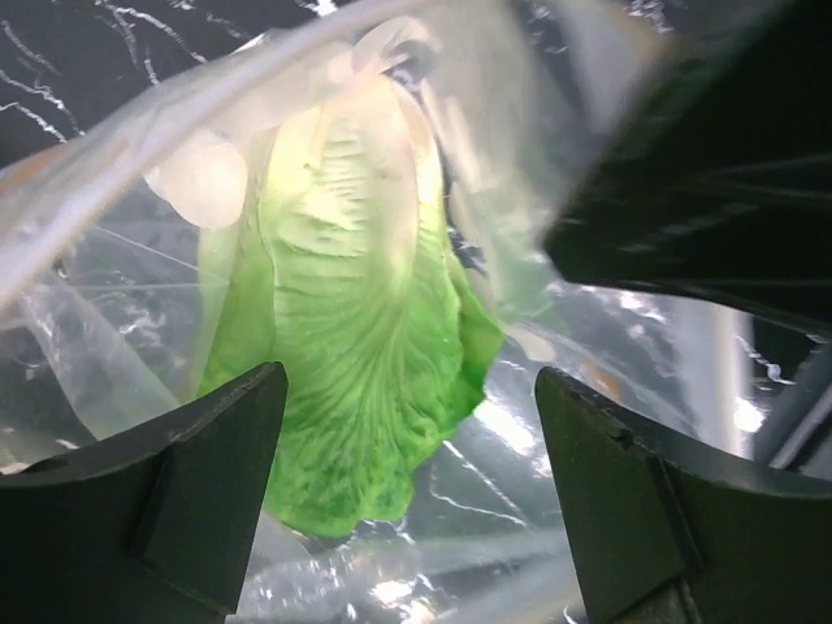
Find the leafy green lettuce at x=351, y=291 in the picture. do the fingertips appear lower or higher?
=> lower
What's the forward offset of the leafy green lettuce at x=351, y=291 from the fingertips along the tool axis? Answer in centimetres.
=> 3.8 centimetres
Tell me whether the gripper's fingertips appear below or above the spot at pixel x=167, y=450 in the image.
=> above
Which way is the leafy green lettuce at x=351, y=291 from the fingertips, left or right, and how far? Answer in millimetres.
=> left by 21 millimetres
